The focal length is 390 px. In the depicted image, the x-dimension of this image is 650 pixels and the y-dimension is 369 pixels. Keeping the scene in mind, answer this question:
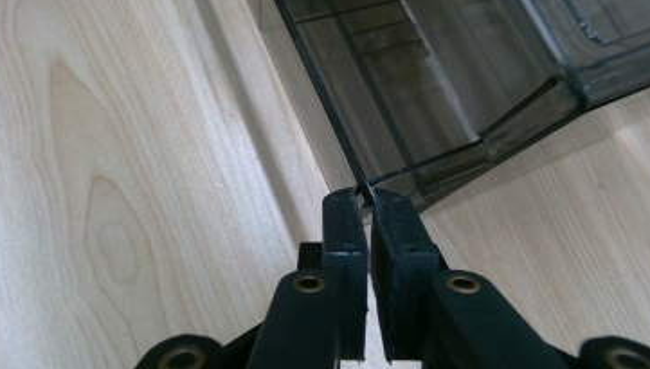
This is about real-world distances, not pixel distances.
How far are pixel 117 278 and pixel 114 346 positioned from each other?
2.4cm

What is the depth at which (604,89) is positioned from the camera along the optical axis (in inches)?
2.94

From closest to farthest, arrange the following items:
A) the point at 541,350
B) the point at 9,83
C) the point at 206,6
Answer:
1. the point at 541,350
2. the point at 9,83
3. the point at 206,6

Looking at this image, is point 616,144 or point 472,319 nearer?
point 472,319

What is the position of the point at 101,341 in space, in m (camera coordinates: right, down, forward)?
(-0.081, 0.057, 0.140)

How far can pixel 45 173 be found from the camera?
0.15 meters

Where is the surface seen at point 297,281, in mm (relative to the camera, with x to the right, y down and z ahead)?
(-5, 18, 71)

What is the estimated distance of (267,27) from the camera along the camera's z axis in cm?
19.1

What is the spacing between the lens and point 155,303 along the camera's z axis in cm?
14.6

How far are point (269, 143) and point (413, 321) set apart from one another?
11.5 cm

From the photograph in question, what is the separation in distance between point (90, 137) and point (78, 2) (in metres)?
0.07

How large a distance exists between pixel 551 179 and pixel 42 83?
234mm

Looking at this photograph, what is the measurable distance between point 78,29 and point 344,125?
126mm

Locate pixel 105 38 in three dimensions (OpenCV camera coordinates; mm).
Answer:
(-98, -65, 177)

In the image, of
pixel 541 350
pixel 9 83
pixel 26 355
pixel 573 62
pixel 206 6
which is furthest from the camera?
pixel 206 6

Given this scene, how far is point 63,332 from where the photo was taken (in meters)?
0.14

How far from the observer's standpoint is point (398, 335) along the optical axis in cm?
7.6

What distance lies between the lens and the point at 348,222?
8.7cm

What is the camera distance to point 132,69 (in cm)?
17.4

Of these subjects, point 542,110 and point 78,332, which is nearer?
point 542,110

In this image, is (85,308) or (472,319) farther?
(85,308)

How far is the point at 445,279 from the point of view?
0.229ft

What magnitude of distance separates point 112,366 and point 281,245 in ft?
0.24
